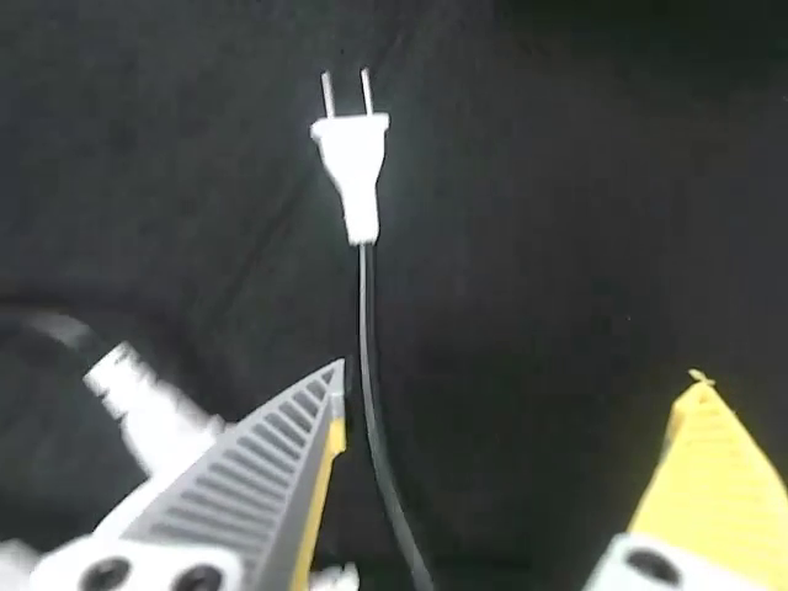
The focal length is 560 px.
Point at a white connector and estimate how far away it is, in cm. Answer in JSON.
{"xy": [351, 140], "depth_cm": 17.4}
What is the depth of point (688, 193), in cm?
20.5
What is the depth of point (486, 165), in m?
0.19
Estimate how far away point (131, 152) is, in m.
0.17
